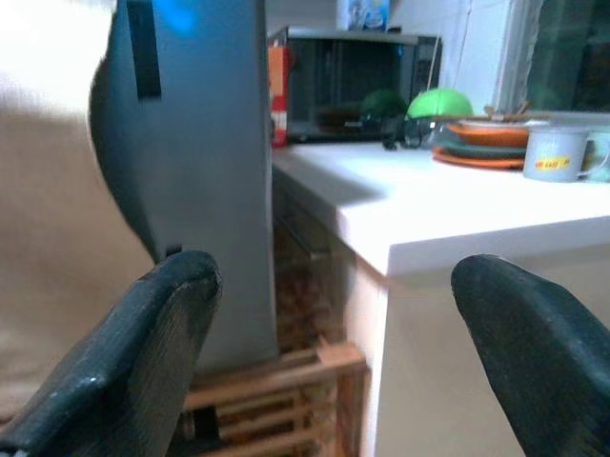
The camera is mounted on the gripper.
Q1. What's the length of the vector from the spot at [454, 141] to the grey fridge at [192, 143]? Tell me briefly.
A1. Estimated: 26.2 inches.

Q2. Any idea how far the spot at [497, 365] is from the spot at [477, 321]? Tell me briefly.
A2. The distance is about 0.4 inches.

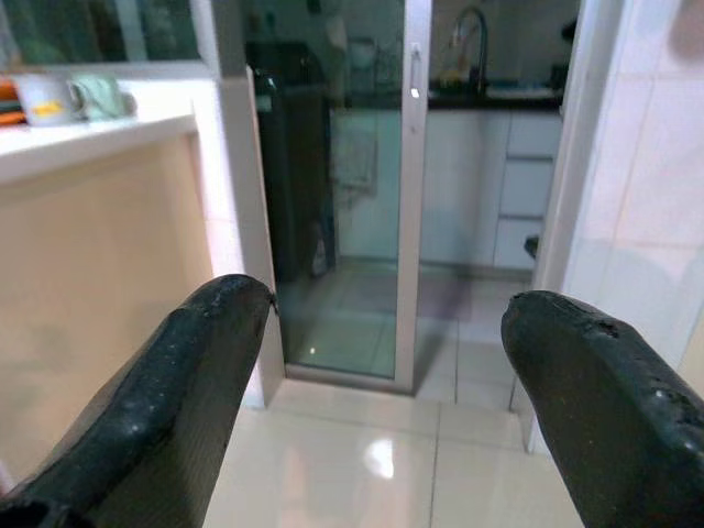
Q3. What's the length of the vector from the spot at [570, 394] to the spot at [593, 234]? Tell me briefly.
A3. Estimated: 30.9 inches.

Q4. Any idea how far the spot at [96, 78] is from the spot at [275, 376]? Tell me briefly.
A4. The distance is about 32.2 inches.

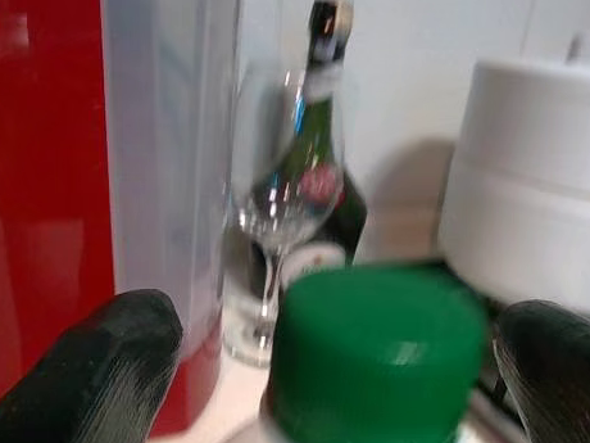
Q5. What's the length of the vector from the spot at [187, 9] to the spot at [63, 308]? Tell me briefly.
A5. Estimated: 5.2 inches.

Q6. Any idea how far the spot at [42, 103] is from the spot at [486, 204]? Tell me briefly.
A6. The distance is about 11.6 inches.

